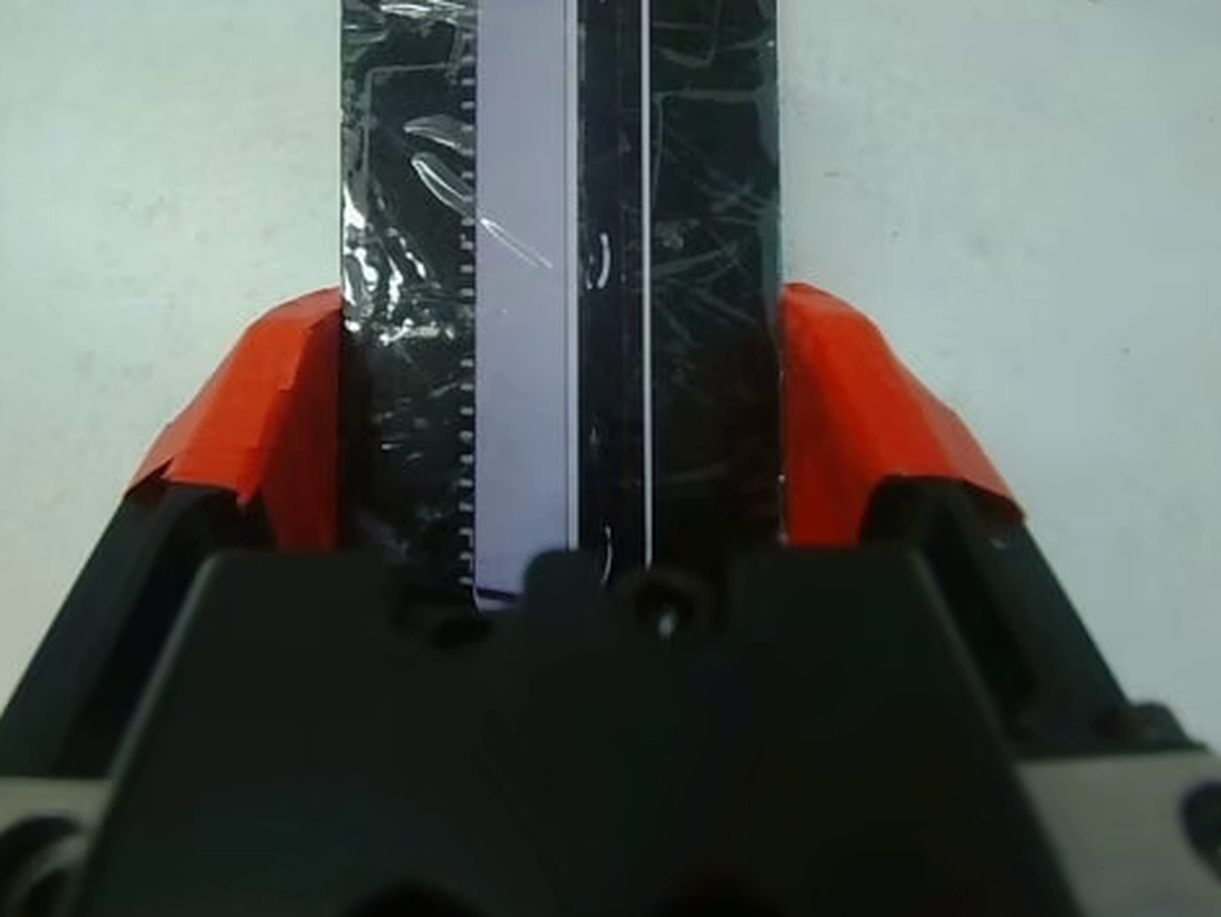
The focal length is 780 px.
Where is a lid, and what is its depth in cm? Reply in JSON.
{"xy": [557, 115], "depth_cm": 11.2}
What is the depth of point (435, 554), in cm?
10.7
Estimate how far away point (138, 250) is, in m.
0.14
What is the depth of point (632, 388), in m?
0.11
